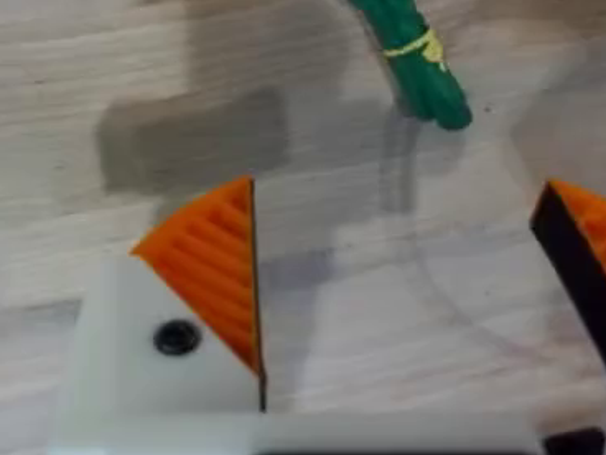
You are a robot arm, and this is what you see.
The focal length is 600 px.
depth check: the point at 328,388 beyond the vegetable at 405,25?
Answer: Yes.
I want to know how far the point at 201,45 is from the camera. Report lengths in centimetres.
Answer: About 27.7 centimetres.
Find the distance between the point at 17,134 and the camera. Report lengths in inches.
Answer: About 10.6 inches.
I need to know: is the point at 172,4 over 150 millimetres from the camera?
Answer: Yes.
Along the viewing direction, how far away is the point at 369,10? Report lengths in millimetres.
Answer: About 281 millimetres.
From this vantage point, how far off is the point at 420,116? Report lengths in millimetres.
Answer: About 305 millimetres.
